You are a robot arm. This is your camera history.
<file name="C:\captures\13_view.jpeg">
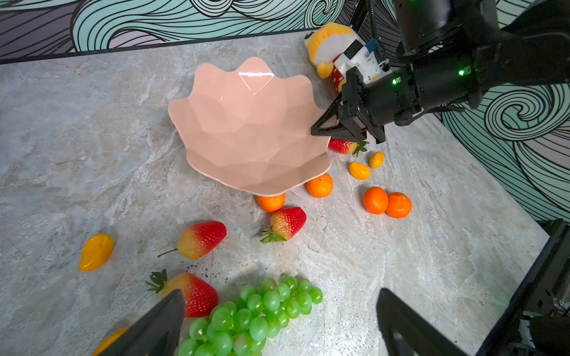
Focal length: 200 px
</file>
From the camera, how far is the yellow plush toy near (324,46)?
About 44.2 centimetres.

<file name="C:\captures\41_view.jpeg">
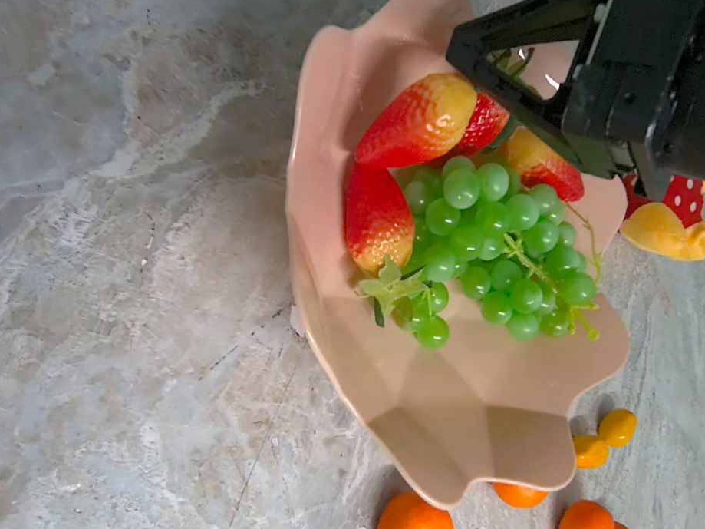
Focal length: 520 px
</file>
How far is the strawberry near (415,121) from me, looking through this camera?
That's 24.5 centimetres.

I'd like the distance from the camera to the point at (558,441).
Roughly 28.2 centimetres from the viewpoint.

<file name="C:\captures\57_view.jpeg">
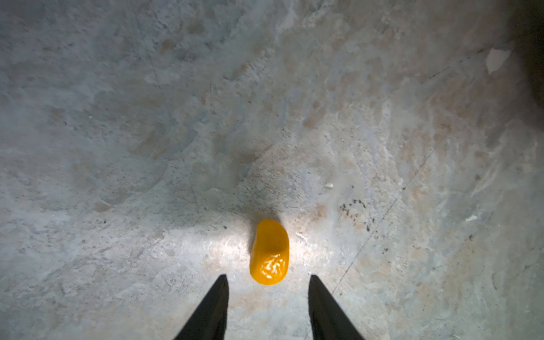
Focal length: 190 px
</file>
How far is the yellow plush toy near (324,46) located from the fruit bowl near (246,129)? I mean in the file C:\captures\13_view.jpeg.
roughly 26.0 centimetres

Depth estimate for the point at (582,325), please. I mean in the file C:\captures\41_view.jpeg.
Its depth is about 32.5 centimetres.

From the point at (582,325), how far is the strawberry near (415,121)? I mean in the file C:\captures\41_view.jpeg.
I'd say 17.5 centimetres.

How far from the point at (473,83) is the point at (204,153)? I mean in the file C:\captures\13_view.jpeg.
Approximately 32.3 centimetres.

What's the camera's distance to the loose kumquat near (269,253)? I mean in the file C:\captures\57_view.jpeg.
11.1 centimetres or so.

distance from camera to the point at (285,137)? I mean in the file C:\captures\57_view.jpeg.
The camera is 12.0 centimetres from the point at (285,137).

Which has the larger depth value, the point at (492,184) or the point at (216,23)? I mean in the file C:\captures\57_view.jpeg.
The point at (492,184) is the more distant one.

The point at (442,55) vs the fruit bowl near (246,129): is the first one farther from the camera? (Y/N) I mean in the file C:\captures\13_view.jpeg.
N

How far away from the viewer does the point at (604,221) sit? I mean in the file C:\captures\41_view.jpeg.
Roughly 33.3 centimetres.

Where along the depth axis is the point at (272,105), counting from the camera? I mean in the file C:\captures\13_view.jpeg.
38.0 centimetres.

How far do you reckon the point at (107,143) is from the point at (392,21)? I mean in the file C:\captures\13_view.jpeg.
My estimate is 77.3 centimetres.

